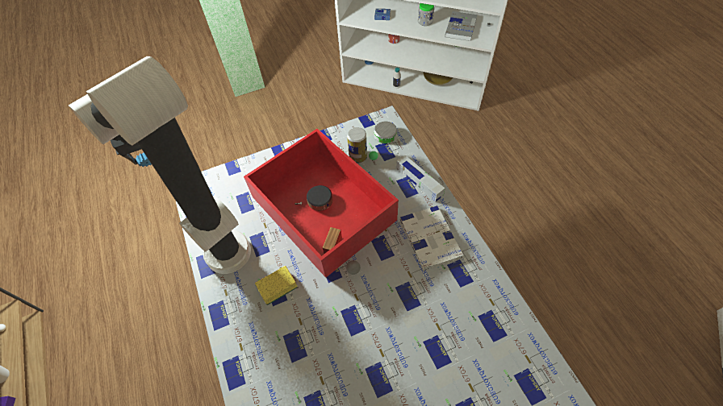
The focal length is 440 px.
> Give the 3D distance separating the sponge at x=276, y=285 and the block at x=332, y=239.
0.21m.
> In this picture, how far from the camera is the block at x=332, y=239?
1.33m.
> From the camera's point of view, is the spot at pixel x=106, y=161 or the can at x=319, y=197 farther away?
The spot at pixel x=106, y=161.
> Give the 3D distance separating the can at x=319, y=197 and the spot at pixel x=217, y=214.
0.38m.
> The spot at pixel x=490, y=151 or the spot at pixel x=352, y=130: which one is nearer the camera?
The spot at pixel x=352, y=130.
